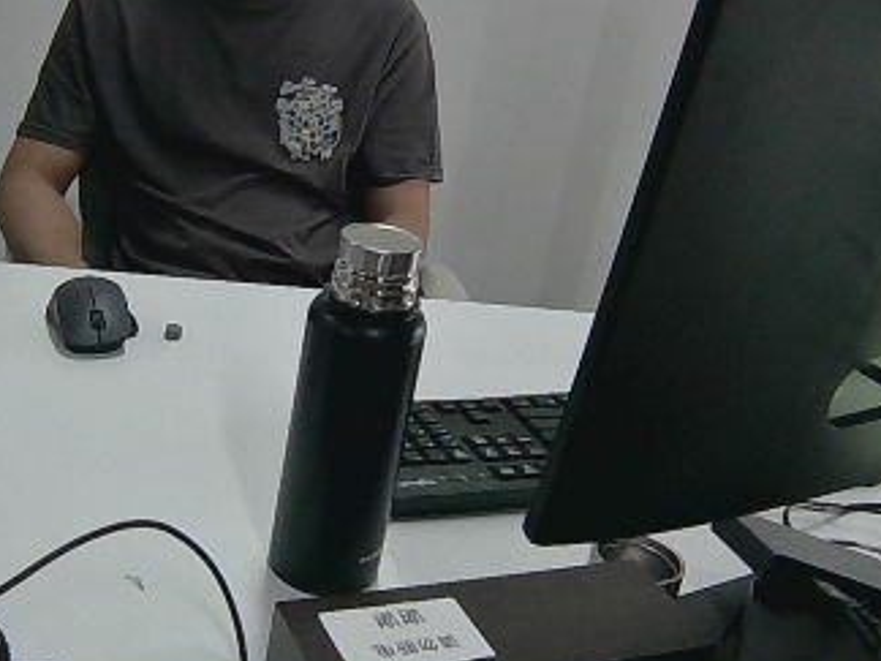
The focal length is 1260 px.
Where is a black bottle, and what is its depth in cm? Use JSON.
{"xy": [368, 325], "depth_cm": 70.9}
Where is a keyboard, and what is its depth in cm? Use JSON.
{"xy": [471, 450], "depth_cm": 93.4}
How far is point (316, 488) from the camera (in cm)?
74.5
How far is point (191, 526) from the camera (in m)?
0.819
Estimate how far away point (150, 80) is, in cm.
151.3
